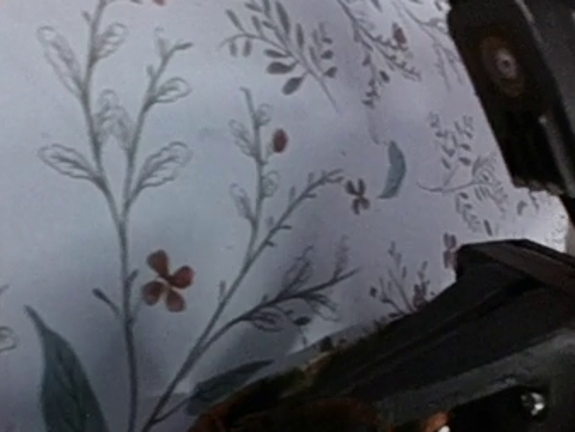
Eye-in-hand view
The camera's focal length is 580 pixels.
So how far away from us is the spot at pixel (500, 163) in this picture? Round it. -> 0.30 m
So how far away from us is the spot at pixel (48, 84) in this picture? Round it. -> 0.11 m
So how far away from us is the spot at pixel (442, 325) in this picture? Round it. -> 0.13 m
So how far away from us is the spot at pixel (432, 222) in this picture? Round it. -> 0.23 m
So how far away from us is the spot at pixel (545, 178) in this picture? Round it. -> 0.12 m
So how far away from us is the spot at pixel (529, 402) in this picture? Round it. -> 0.12 m
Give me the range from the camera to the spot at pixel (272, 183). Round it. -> 0.16 m
